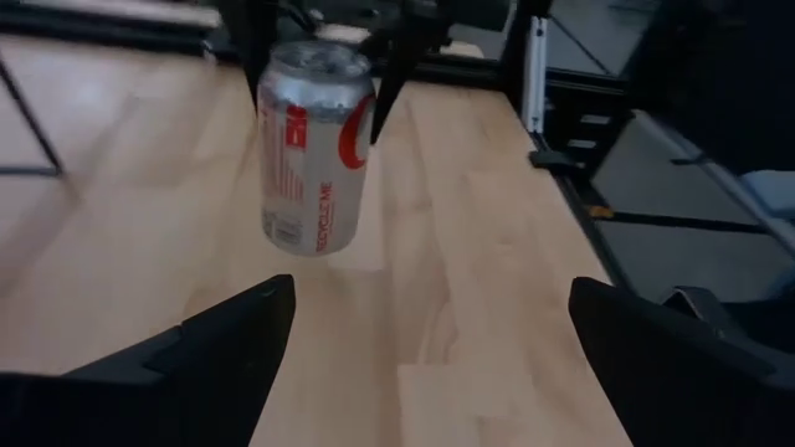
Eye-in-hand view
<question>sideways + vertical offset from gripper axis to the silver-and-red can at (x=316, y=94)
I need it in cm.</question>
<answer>Left 5.3 cm, up 4.9 cm.</answer>
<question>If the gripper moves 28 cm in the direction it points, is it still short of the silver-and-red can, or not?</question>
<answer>No.</answer>
